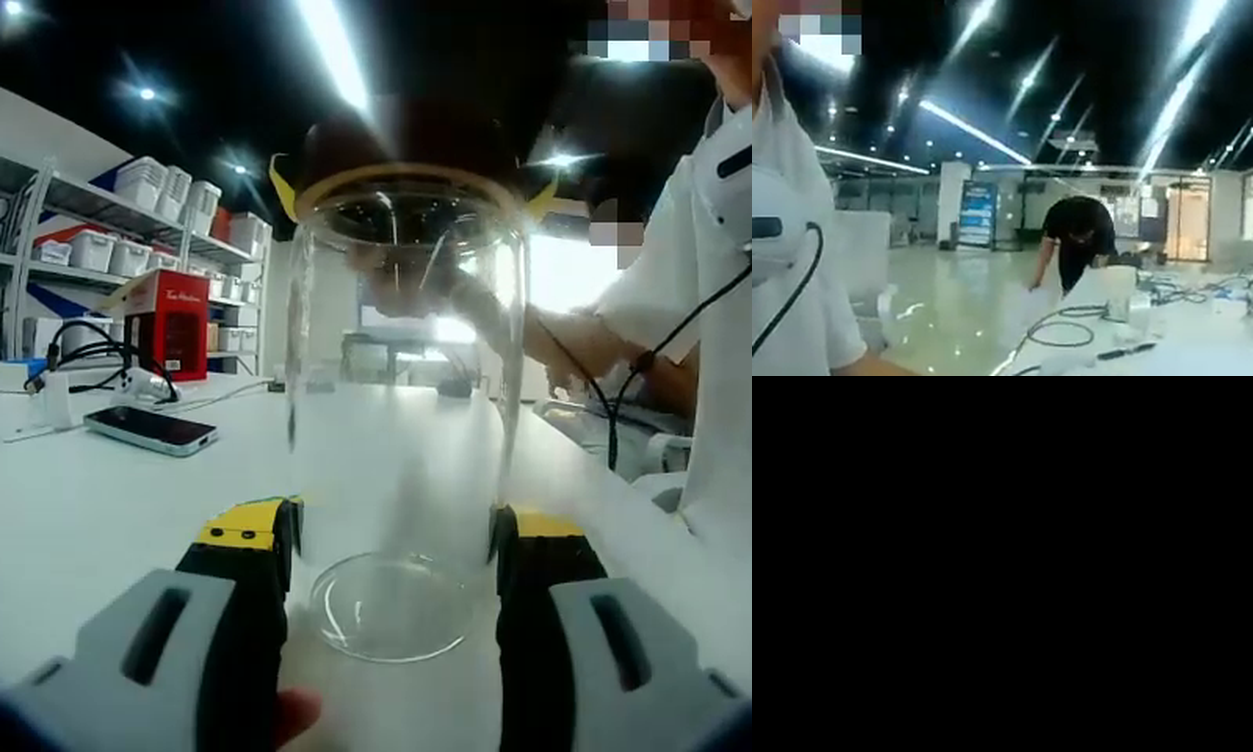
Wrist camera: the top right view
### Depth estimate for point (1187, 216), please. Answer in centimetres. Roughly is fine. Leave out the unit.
496

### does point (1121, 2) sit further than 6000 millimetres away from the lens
no

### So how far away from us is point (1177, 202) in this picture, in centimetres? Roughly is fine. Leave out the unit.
505

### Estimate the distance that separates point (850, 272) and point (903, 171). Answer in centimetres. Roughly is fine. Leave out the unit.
506

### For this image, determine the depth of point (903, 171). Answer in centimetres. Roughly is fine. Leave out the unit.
630

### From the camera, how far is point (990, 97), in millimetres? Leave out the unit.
4841

